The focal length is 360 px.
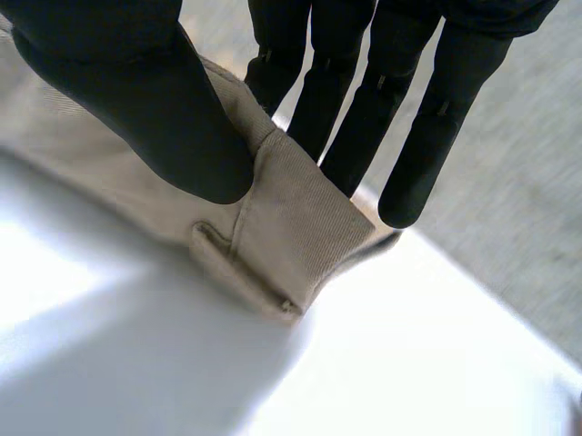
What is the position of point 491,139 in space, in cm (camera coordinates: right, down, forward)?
(30.3, -11.3, 53.0)

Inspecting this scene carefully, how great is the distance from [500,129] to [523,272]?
221mm

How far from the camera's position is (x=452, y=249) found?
0.579 m

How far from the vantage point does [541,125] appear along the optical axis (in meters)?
0.500

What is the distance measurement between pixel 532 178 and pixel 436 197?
132 mm

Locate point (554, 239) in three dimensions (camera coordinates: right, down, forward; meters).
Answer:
(0.389, 0.036, 0.518)

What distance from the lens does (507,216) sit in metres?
0.538

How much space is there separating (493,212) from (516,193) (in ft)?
0.135

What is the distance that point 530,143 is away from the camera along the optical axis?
50.9 cm

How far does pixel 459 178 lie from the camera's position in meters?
0.557

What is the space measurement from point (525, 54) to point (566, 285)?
339 mm

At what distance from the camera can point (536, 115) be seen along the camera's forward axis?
50.0cm

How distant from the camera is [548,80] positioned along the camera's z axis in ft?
1.592

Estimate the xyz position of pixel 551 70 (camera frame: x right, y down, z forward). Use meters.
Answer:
(0.358, -0.196, 0.481)

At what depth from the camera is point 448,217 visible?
574 mm

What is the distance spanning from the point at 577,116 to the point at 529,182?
0.332 ft

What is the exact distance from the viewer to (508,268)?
0.549 metres

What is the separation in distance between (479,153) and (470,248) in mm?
149
